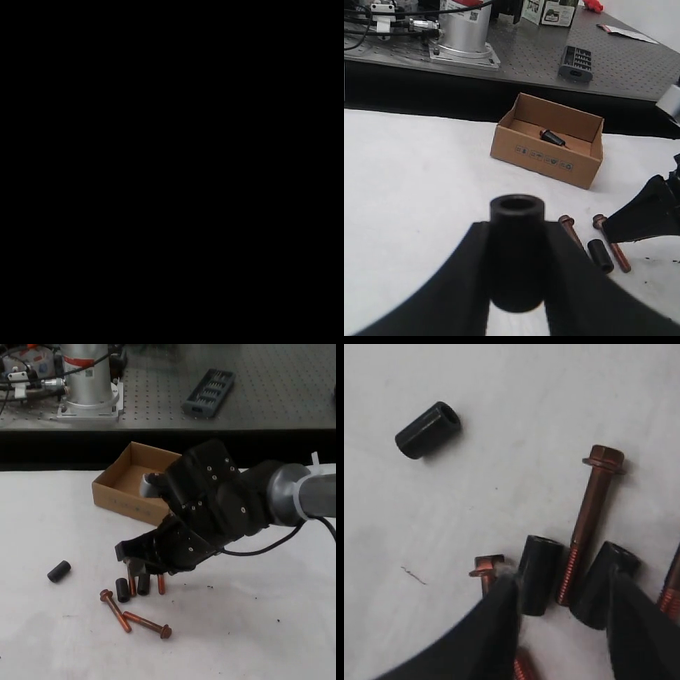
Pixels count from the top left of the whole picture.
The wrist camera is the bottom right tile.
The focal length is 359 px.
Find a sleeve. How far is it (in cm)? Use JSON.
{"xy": [540, 574], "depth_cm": 16.2}
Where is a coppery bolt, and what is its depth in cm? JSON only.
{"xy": [589, 524], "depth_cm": 16.3}
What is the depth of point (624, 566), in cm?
15.0
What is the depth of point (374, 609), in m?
0.219
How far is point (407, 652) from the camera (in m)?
0.205
